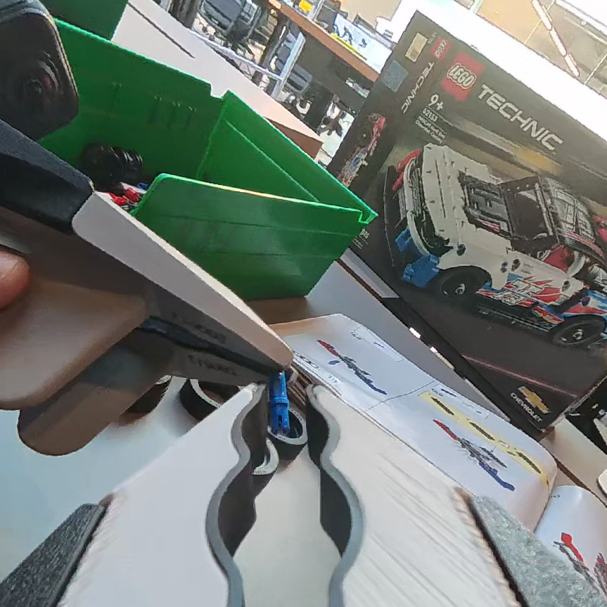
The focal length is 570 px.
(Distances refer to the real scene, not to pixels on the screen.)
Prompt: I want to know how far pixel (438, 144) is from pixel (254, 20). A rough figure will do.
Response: about 5314 millimeters

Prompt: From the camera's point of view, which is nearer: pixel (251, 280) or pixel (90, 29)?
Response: pixel (251, 280)

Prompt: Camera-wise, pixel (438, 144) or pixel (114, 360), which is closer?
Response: pixel (114, 360)

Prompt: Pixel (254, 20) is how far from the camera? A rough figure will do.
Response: about 5615 millimeters

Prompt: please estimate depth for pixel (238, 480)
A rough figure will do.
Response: about 96 millimeters

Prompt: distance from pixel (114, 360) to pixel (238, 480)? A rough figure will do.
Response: about 88 millimeters

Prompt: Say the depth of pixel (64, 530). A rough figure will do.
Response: about 82 millimeters

